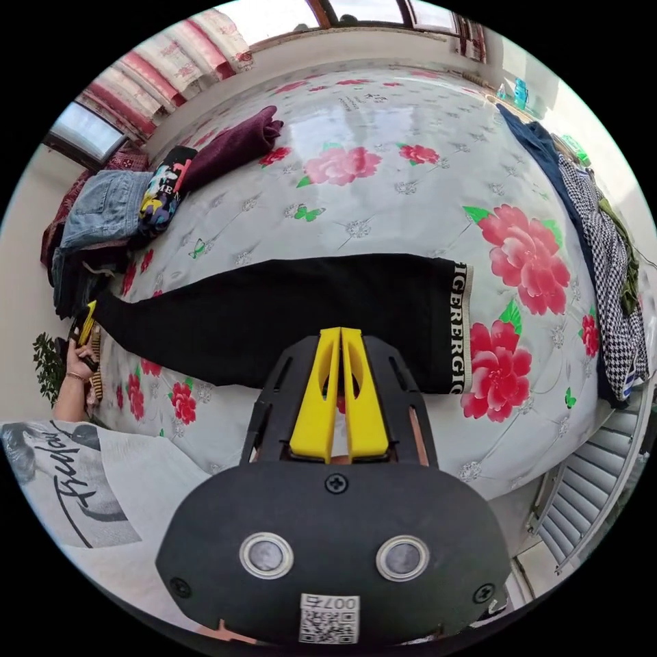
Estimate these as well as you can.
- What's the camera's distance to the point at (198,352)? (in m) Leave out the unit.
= 0.298
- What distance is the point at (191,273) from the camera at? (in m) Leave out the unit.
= 0.345
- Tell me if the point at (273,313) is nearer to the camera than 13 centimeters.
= no
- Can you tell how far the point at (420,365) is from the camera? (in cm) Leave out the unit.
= 20.9
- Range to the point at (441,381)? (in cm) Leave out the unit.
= 19.4
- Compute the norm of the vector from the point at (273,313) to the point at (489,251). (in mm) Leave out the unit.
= 348
